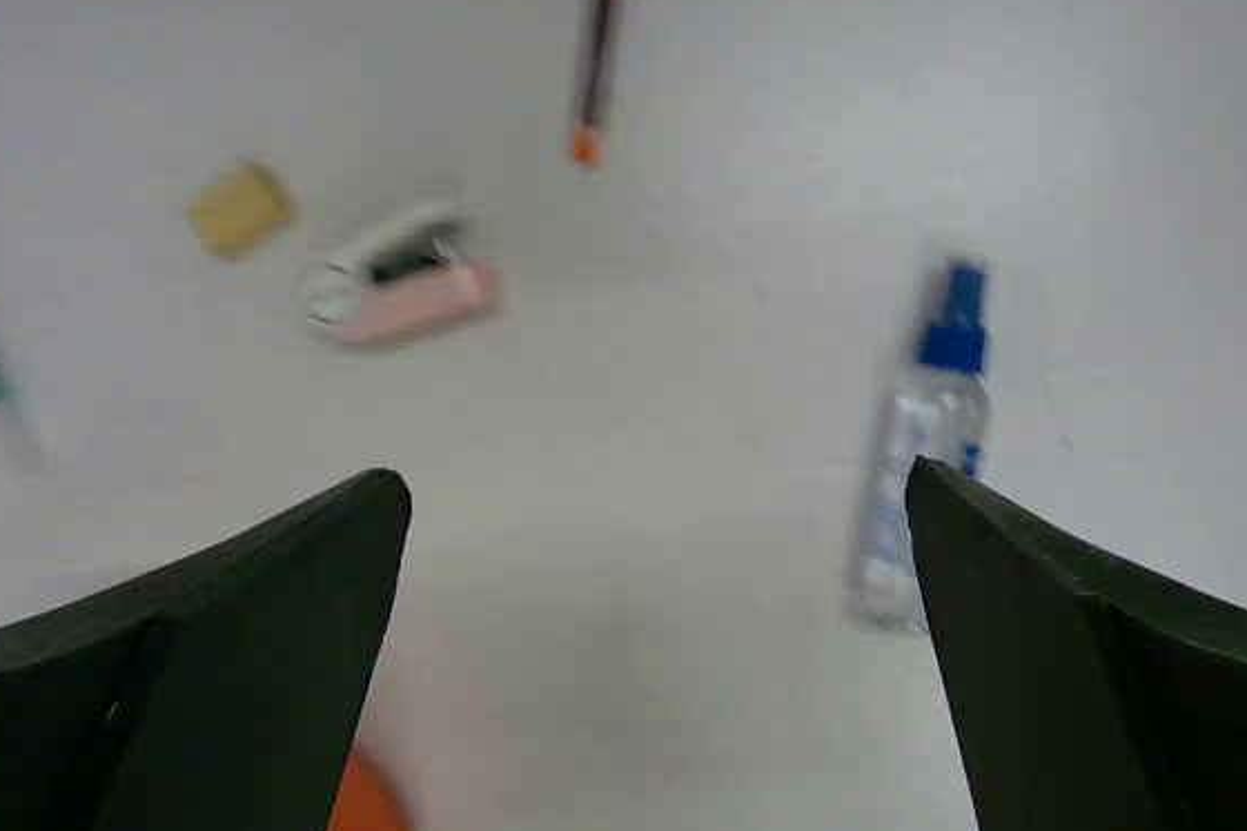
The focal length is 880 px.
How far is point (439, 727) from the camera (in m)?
0.342
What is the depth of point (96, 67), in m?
0.343
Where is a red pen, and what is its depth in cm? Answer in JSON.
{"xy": [588, 112], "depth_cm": 33.0}
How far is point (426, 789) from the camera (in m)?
0.343
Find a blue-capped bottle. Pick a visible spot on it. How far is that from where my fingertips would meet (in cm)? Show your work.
Where the fingertips would meet: at (654, 483), depth: about 14.9 cm
Blue-capped bottle: at (936, 406), depth: about 32.4 cm
Forward = object depth - fingertip depth = 32.4 - 14.9 = 17.5 cm
Right of the fingertips: about 9.7 cm
Down from the fingertips: about -0.5 cm
Distance = sqrt(forward^2 + right^2 + down^2) = sqrt(17.5^2 + 9.7^2 + (-0.5)^2) = 20.0 cm
